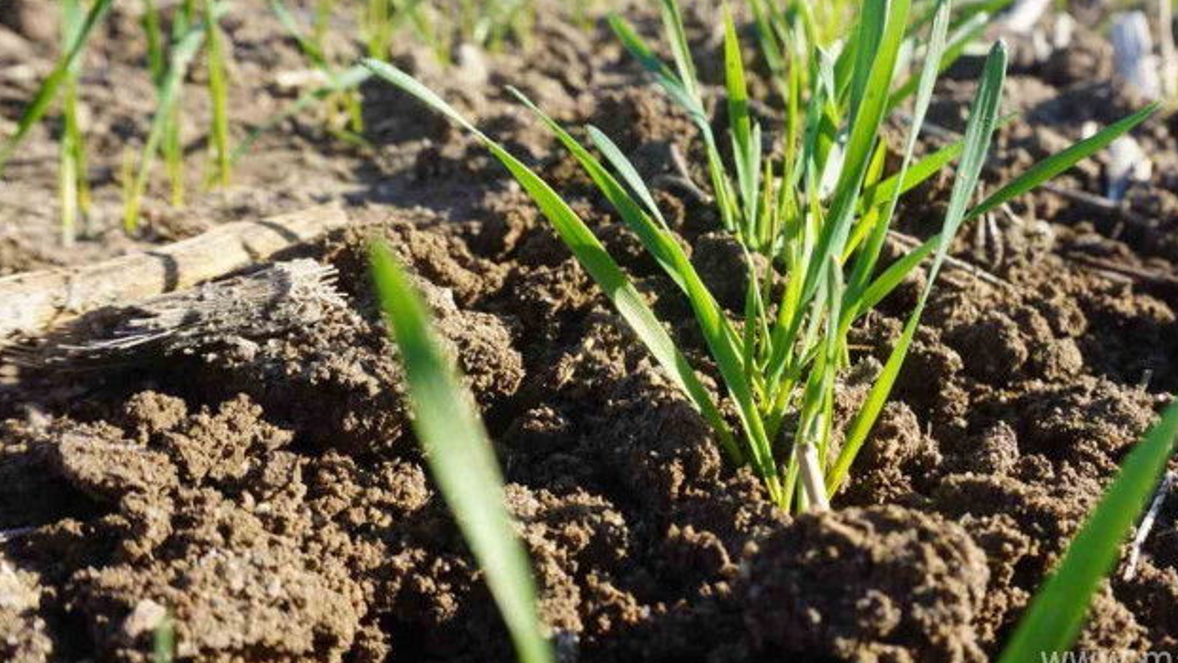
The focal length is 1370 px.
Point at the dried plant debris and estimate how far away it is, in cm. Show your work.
Position in the image: (196, 317)
Opposite edges: (17, 358), (336, 286)
Apparent span = sqrt((336 - 17)^2 + (358 - 286)^2) = 327 px
Actual span ≈ 7.8 cm
Depth = focal length * actual span / apparent span = 1370 * 7.8 / 327 = 32.7 cm
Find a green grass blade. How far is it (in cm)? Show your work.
Position in the image: (944, 245)
Opposite edges: (834, 491), (1004, 48)
Apparent span = sqrt((1004 - 834)^2 + (491 - 48)^2) = 474 px
Actual span ≈ 9.9 cm
Depth = focal length * actual span / apparent span = 1370 * 9.9 / 474 = 28.6 cm
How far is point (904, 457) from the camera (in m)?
0.324
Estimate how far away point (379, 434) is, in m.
0.318
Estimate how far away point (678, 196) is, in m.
0.418
